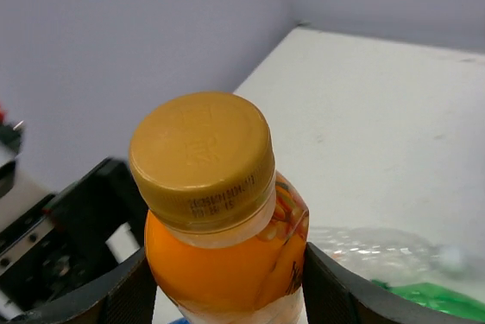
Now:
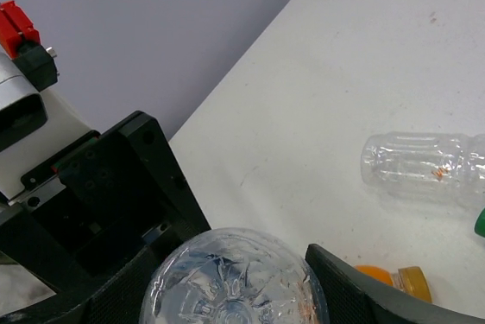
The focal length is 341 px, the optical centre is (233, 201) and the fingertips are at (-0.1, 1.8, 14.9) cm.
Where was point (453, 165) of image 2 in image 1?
[344, 251]
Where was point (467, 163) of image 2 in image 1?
[352, 249]
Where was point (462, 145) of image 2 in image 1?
[346, 236]
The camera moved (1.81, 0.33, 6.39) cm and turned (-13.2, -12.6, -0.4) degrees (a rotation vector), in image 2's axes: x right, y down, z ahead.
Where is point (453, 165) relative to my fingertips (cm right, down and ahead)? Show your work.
In image 1: (344, 251)
Lens distortion: small, but the point shifts too little to triangulate reliably
Depth by eye ≈ 30.0 cm
Right of the camera ≈ 19.6 cm
Down from the camera ≈ -3.2 cm
Offset = (right, down, depth) − fingertips = (19.6, -3.2, 30.0) − (-0.1, 1.8, 14.9) = (19.7, -5.0, 15.1) cm
Between the fingers? no
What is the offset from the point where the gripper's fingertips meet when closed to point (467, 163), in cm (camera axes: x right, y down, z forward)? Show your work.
In image 1: (352, 249)
Lens distortion: small, but the point shifts too little to triangulate reliably
Depth by eye ≈ 29.5 cm
Right of the camera ≈ 20.5 cm
Down from the camera ≈ -3.3 cm
Offset = (right, down, depth) − fingertips = (20.5, -3.3, 29.5) − (-0.1, 1.8, 14.9) = (20.6, -5.1, 14.6) cm
Between the fingers? no
